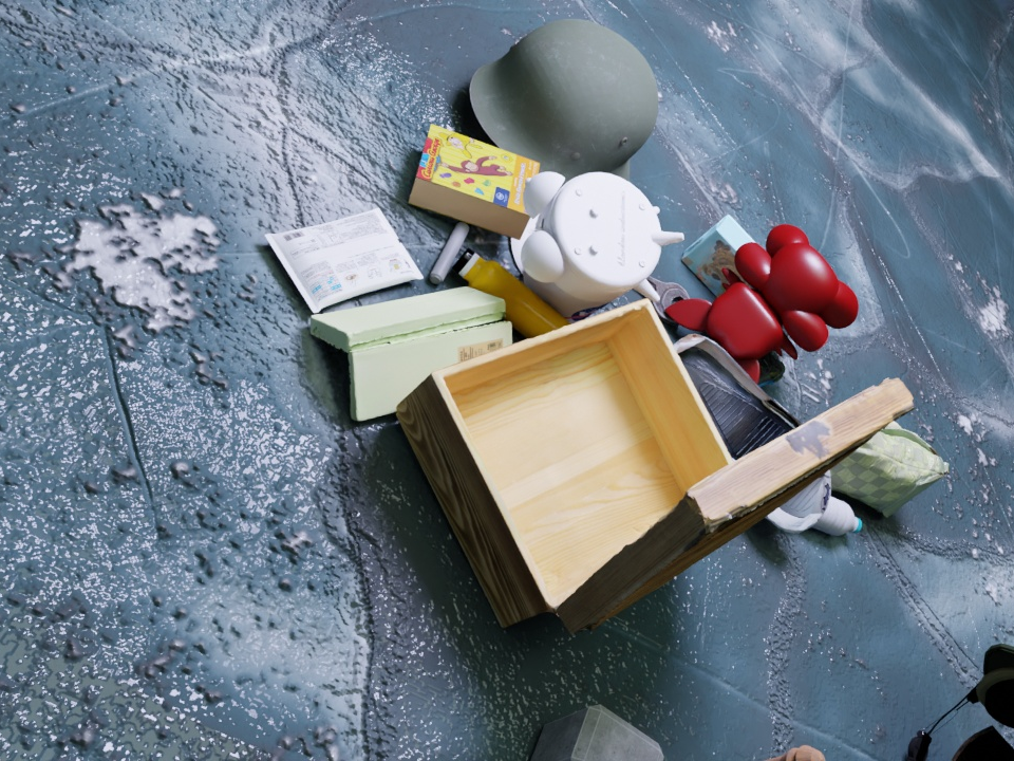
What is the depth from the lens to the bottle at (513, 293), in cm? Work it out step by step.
Edges: (460, 256), (550, 331)
Real size parallel to the image plane ≈ 12.5 cm
Size in pixels = √((550 − 460)² + (331 − 256)²) = 117 px
Focal length ≈ 970 px
Depth = focal length × real size ÷ size in pixels = 970 × 12.5 ÷ 117 = 103.6 cm
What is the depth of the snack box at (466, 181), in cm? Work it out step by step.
Edges: (414, 180), (528, 218)
Real size parallel to the image plane ≈ 13.3 cm
Size in pixels = √((528 − 414)² + (218 − 180)²) = 120 px
Depth = focal length × real size ÷ size in pixels = 970 × 13.3 ÷ 120 = 107.5 cm
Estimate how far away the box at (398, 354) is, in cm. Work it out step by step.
Edges: (315, 337), (504, 301)
Real size parallel to the image plane ≈ 18.7 cm
Size in pixels = √((504 − 315)² + (337 − 301)²) = 192 px
Depth = focal length × real size ÷ size in pixels = 970 × 18.7 ÷ 192 = 94.5 cm
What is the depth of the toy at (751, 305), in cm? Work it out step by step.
Edges: (682, 327), (800, 228)
Real size parallel to the image plane ≈ 19.0 cm
Size in pixels = √((800 − 682)² + (327 − 228)²) = 154 px
Depth = focal length × real size ÷ size in pixels = 970 × 19.0 ÷ 154 = 119.7 cm
